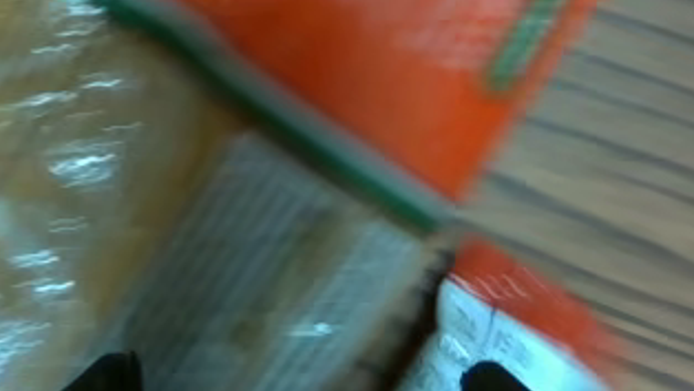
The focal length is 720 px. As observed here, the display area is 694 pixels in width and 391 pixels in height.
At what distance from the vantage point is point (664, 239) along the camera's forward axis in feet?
0.45

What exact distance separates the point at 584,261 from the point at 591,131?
24 mm

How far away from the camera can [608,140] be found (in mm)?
133

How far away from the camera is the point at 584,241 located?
135 mm

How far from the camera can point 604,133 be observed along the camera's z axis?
0.13m

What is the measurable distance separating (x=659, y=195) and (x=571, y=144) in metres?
0.02

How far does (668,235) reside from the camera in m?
0.14

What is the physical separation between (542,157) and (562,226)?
0.01m

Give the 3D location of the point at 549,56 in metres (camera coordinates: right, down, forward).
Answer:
(0.036, -0.025, 0.129)

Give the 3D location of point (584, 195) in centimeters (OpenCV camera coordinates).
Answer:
(4.3, 0.0, 13.4)

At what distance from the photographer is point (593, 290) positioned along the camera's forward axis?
0.449 ft

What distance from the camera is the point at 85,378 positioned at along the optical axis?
0.08 meters

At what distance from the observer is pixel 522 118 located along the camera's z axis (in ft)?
0.43

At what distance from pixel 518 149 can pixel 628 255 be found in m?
0.03

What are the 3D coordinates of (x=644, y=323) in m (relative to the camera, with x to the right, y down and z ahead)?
(0.055, 0.024, 0.139)

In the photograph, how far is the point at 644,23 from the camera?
0.13m
